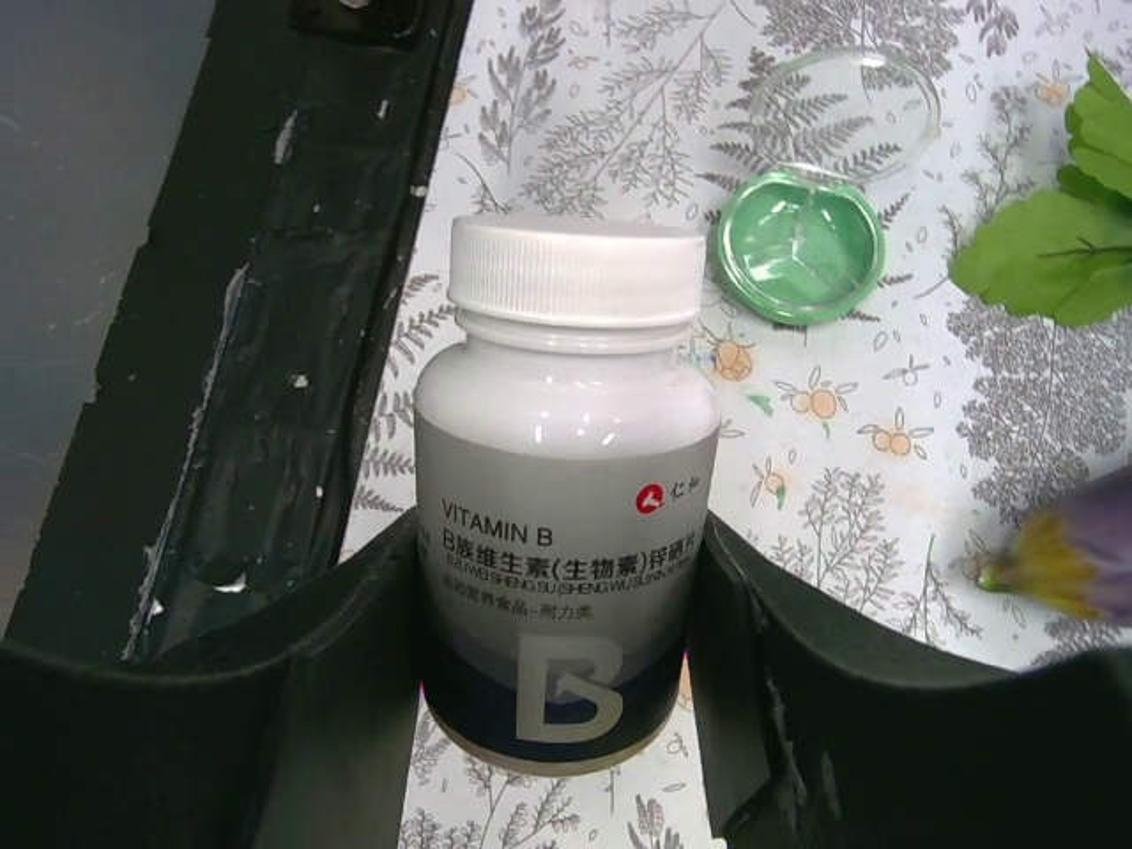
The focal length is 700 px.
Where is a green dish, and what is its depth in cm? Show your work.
Location: (800, 243)
Endpoints: (717, 232), (881, 269)
Size in the image = √((881 − 717)² + (269 − 232)²) = 168 px
Actual size ≈ 7.4 cm
Distance from the camera = focal length × actual size / size in the image = 700 × 7.4 / 168 = 30.8 cm
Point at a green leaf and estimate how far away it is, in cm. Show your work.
Location: (1035, 257)
Endpoints: (1037, 312), (1054, 191)
Size in the image = √((1054 − 1037)² + (312 − 191)²) = 122 px
Actual size ≈ 5.3 cm
Distance from the camera = focal length × actual size / size in the image = 700 × 5.3 / 122 = 30.4 cm
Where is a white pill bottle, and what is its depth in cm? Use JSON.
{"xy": [568, 432], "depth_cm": 9.5}
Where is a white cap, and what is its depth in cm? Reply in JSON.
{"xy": [568, 273], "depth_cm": 9.1}
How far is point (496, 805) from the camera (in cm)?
26.6
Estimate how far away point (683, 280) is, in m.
0.10
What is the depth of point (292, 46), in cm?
36.1
